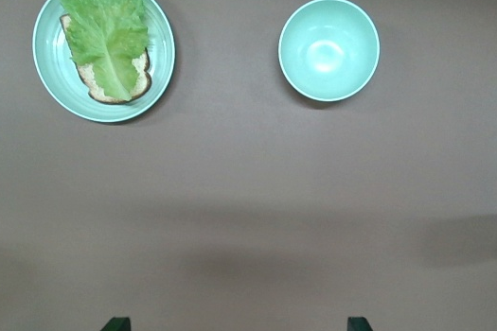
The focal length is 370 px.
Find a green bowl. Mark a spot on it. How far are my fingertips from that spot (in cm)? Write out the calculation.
Where the fingertips would meet: at (240, 325), depth ≈ 16.4 cm
Green bowl: at (328, 40), depth ≈ 52.7 cm
Ahead = object depth - fingertip depth = 52.7 - 16.4 = 36.3 cm
Right of the fingertips ≈ 10.5 cm
Down from the fingertips ≈ -27.4 cm
Distance = sqrt(ahead^2 + right^2 + down^2) = sqrt(36.3^2 + 10.5^2 + (-27.4)^2) = 46.7 cm
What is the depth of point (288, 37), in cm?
50.4
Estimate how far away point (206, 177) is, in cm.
56.3
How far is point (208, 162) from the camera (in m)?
0.560
